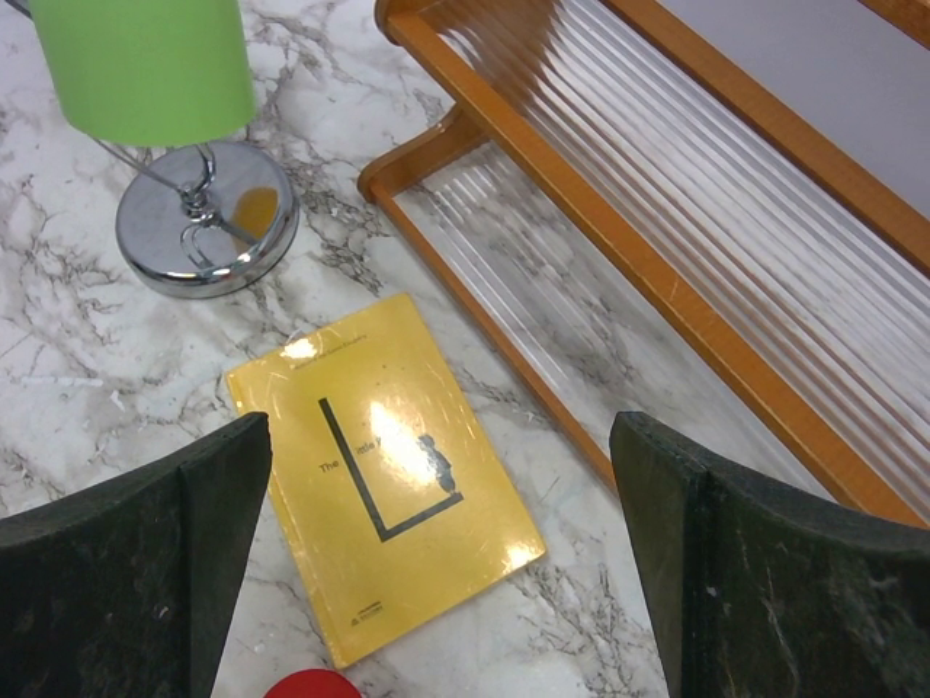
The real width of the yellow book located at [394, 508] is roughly 14.5 cm.
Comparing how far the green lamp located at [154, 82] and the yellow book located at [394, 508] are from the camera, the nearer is the green lamp.
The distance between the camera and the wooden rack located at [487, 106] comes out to 31.8 cm.
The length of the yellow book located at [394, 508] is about 21.2 cm.
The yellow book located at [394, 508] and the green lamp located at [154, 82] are 27.1 cm apart.
